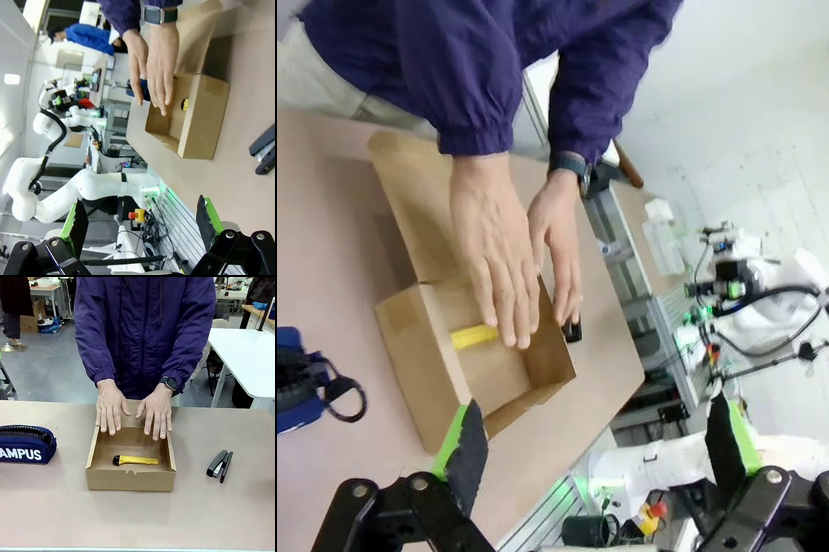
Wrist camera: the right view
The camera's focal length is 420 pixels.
For this image, determine the depth of the yellow knife located at (475,336).
approx. 0.56 metres
Between point (821,240) and point (329,194), which is further from where the shot was taken?
point (821,240)
is point (807,25) behind point (764,429) depth-wise
no
